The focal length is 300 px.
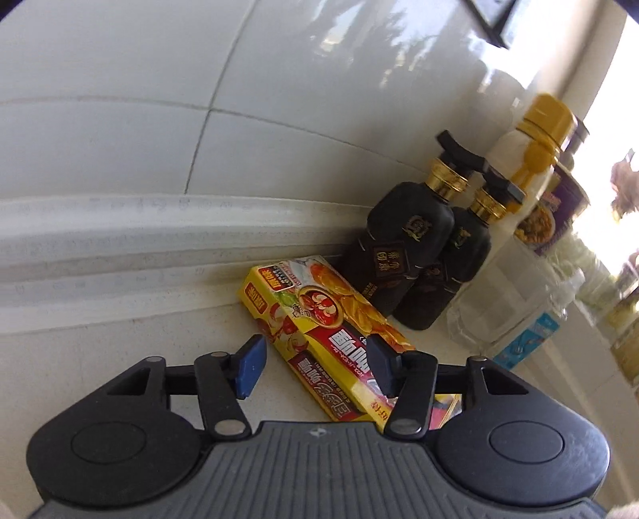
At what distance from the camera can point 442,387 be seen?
3.77 inches

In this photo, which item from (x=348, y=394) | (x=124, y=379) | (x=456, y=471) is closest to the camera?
(x=456, y=471)

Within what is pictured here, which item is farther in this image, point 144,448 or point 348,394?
point 348,394

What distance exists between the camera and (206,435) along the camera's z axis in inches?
2.34

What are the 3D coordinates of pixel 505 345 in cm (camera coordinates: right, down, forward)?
(17.4, 7.0, 23.3)

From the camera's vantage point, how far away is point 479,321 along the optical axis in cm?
25.1

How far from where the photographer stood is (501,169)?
7.95 inches

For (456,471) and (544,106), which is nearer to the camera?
(456,471)

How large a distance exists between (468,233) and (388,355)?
134 mm

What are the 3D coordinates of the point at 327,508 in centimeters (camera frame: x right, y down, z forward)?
(0.1, 4.2, 4.0)

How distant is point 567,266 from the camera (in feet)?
0.766

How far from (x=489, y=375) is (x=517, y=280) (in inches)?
7.63

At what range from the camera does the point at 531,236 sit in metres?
0.248

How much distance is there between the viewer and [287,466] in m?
0.050

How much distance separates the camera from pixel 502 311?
0.235 metres

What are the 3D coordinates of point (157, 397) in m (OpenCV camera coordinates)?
(-0.047, 0.037, 0.070)

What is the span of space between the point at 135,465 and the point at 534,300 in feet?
0.959

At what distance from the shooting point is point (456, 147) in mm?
171

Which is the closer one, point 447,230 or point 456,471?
point 456,471

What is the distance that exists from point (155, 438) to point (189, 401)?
8.5 cm

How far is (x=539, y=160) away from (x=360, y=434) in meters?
0.244

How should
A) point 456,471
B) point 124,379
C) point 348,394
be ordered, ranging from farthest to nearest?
point 348,394 → point 124,379 → point 456,471

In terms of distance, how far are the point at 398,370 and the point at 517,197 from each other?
6.56 inches
